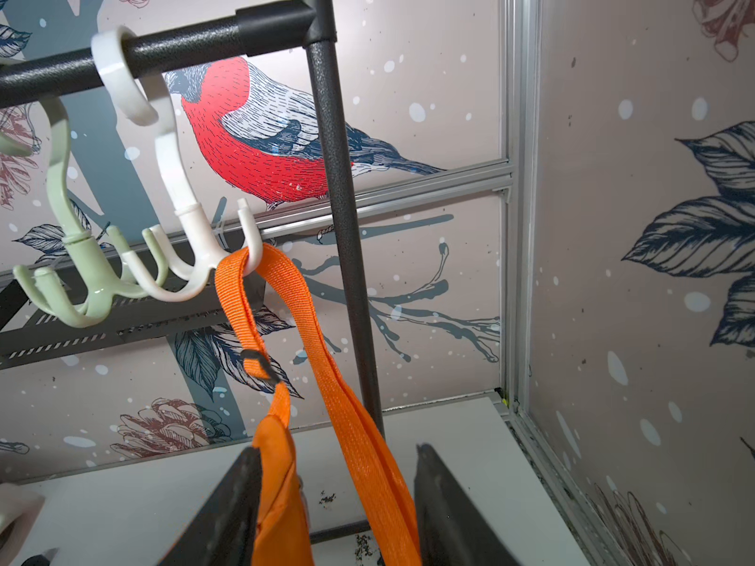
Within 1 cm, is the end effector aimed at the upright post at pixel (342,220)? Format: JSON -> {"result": false}
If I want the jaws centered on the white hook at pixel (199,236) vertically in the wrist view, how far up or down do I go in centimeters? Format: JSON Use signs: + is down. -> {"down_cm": -2.6}
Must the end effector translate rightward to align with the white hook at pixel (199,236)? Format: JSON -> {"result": false}
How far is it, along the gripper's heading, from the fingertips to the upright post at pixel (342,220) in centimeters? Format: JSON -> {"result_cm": 13.0}
